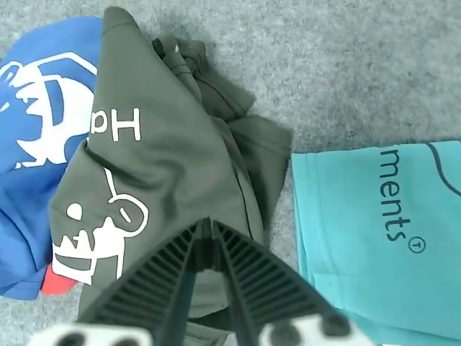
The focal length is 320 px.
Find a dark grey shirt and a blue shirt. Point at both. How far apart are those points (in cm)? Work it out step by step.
Dark grey shirt: pixel (166, 181), depth ≈ 20.3 cm
Blue shirt: pixel (35, 130), depth ≈ 20.5 cm
Gap across the image ≈ 8.8 cm
Depth gap = 20.5 − 20.3 = 0.2 cm
Distance = √(gap across the image² + depth gap²) = √(8.8² + 0.2²) = 8.8 cm
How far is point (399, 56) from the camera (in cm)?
24.9
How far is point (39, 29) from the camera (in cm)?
23.8
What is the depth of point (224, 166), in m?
0.209
